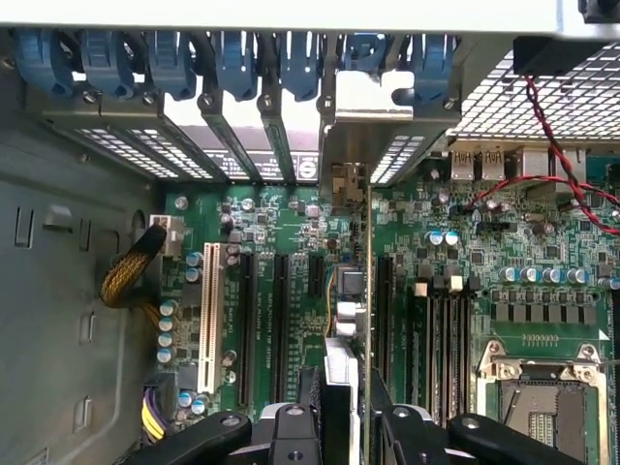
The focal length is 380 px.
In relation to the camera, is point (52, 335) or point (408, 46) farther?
point (52, 335)

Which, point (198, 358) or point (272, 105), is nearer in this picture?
point (272, 105)

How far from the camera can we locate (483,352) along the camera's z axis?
229 mm

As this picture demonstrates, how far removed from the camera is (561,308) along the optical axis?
22.4 centimetres

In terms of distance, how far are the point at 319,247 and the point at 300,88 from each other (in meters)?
0.127

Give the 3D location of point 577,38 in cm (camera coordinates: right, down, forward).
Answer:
(6.3, -4.6, 8.8)

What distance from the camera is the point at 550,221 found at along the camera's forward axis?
23.4 centimetres

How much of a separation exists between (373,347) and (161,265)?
0.139 meters

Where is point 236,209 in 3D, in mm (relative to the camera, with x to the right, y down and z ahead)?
(-45, -17, 239)

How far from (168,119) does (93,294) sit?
3.79 inches

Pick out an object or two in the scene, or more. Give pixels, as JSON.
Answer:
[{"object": "gpu", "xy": [349, 292]}]

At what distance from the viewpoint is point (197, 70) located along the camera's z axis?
0.126m

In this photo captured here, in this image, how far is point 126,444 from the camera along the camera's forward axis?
0.690ft

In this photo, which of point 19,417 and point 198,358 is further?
point 198,358

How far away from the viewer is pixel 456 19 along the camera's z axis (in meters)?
0.087

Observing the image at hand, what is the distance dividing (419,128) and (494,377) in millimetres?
168

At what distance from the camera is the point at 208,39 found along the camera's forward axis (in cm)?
11.7

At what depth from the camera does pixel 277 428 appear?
0.098 m
